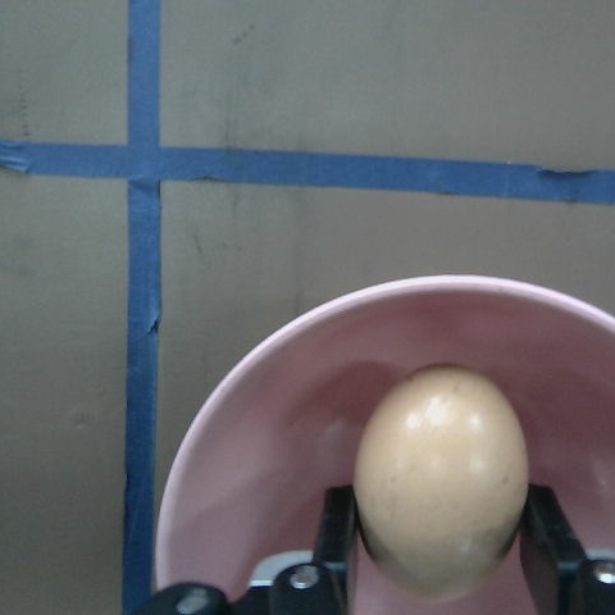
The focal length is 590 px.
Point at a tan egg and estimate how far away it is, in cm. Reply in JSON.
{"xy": [442, 481], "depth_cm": 13.5}
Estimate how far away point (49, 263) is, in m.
0.188
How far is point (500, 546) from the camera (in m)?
0.141
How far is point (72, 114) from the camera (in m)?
0.183
